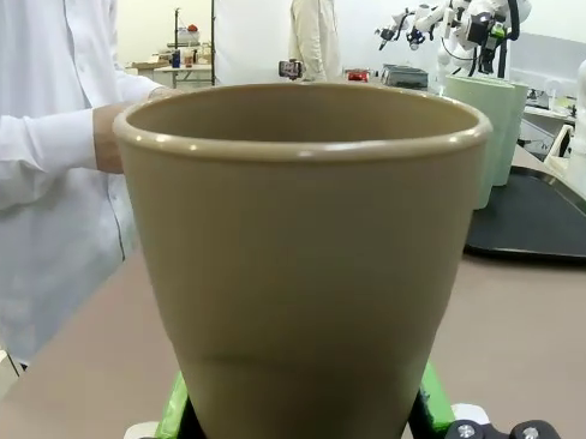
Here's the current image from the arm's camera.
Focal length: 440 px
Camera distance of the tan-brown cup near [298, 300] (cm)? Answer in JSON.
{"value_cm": 6.9}
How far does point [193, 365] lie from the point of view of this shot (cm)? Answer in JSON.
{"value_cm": 8.7}
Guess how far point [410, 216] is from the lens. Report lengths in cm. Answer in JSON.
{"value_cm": 6.5}
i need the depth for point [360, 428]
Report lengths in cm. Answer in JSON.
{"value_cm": 8.9}
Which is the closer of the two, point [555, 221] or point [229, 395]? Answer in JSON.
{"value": "point [229, 395]"}
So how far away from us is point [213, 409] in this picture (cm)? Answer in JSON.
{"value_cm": 9.2}
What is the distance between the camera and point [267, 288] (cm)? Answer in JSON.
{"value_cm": 6.8}
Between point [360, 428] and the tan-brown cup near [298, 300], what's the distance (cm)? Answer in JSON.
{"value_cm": 4.2}
